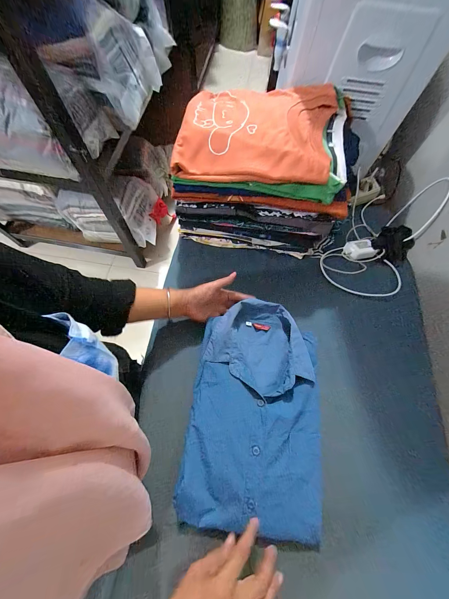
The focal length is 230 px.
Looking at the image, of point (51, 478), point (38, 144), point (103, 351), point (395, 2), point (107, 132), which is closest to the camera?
point (51, 478)

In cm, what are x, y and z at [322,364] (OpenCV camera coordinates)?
(22.9, 15.2, 53.8)

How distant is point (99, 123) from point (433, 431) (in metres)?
1.324

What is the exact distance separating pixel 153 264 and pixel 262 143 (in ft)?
3.958

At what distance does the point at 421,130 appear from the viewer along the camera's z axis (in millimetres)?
674

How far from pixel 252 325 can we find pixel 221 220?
246 mm

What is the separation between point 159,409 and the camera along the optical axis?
454mm

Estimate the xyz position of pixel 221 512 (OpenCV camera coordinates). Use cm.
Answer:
(-0.4, 33.2, 35.8)

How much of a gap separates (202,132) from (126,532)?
591 mm

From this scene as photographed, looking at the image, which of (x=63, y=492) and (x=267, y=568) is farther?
(x=267, y=568)

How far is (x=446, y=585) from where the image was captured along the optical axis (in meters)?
0.353

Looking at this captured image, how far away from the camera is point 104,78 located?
72.9 cm

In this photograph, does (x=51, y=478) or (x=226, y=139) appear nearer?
(x=51, y=478)

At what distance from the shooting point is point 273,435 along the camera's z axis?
1.280 ft

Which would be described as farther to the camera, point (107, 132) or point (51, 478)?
point (107, 132)

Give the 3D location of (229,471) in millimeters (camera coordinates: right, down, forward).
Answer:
(9, 279, 373)

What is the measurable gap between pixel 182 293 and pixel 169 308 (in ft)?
0.121

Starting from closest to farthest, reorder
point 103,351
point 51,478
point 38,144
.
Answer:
point 51,478 → point 103,351 → point 38,144

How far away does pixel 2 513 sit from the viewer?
133 millimetres

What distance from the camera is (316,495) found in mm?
373

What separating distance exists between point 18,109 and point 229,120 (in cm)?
67.7

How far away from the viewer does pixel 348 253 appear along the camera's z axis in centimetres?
58.1

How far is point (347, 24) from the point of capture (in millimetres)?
397
